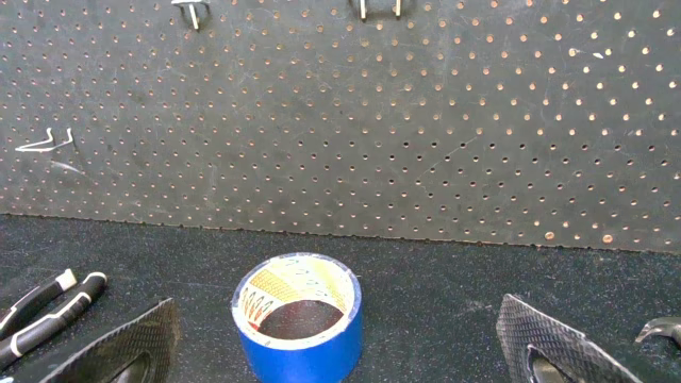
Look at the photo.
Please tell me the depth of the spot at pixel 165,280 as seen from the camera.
Approximately 0.338 m.
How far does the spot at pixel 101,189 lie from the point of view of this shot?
Approximately 0.416 m.
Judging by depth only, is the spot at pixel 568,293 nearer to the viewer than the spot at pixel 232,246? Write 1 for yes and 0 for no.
1
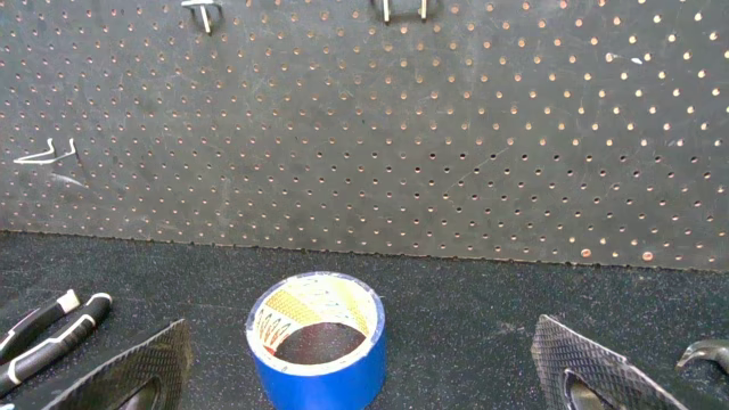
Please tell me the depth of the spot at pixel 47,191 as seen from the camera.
Approximately 0.424 m.
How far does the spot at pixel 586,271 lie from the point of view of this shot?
Approximately 0.338 m.
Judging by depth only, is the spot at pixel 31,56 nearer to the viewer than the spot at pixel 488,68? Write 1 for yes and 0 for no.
0
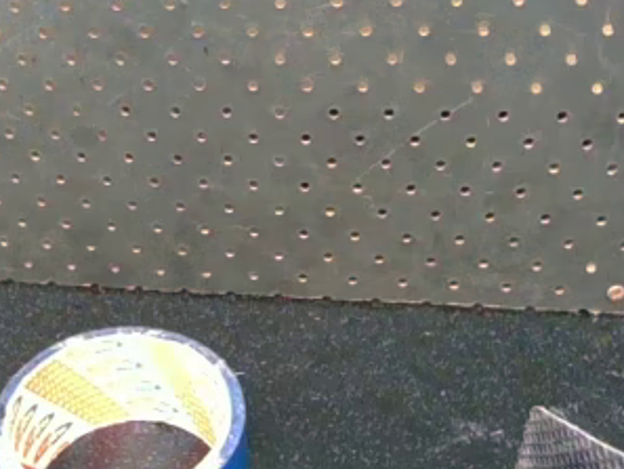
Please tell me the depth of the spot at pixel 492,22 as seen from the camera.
Approximately 0.313 m.
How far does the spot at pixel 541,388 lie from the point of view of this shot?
Approximately 0.331 m.
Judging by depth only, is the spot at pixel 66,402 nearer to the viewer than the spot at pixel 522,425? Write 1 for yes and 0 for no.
1
